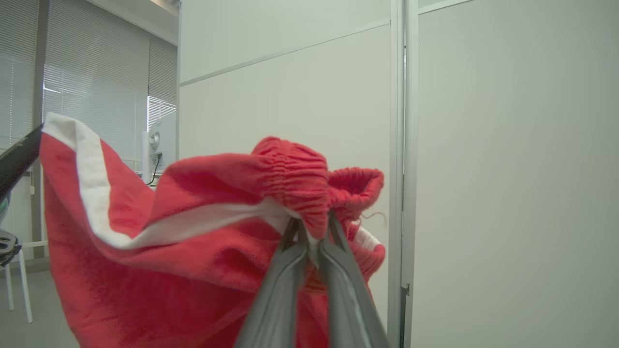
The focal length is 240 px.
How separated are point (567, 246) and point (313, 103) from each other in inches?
30.05

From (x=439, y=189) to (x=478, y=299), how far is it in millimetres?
288

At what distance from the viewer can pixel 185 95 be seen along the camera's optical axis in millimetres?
1147

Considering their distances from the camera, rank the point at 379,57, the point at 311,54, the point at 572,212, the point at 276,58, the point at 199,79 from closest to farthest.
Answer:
the point at 572,212, the point at 379,57, the point at 311,54, the point at 276,58, the point at 199,79

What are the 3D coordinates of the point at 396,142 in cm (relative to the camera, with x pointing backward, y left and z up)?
(-68.0, -25.1, 14.8)

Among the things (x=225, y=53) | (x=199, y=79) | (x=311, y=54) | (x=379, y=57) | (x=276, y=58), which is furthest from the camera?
(x=199, y=79)

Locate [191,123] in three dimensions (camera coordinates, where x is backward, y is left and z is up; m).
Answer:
(-1.126, 0.553, 0.338)

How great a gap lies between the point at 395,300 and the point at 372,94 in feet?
2.00

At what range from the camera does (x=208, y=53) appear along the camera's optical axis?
3.490 ft

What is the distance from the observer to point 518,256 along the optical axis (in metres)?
0.54

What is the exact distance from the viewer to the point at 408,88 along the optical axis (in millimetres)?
665

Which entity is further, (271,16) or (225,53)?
(225,53)

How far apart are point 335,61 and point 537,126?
0.57 meters

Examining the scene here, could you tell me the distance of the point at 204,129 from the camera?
1.08 metres

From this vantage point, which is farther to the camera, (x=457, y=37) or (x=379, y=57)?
(x=379, y=57)

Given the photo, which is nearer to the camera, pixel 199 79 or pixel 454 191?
pixel 454 191

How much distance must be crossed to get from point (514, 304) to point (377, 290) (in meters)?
0.33

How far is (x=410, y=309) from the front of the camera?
661mm

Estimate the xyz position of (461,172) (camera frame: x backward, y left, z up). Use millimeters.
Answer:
(-601, -389, 56)

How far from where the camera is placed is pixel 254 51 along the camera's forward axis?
3.060ft

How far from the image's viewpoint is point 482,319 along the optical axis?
1.886 ft

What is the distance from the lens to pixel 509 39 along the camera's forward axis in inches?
20.96

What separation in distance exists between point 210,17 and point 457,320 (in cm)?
146.2
